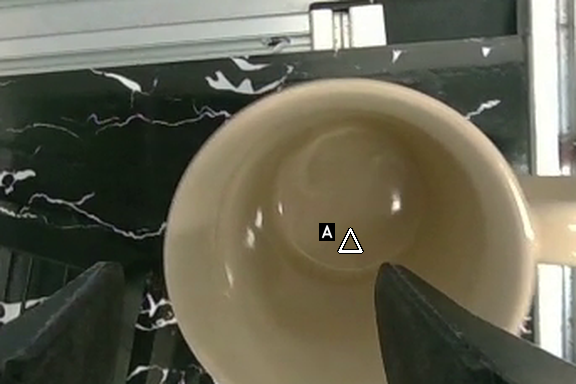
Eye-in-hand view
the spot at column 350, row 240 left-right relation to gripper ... Right.
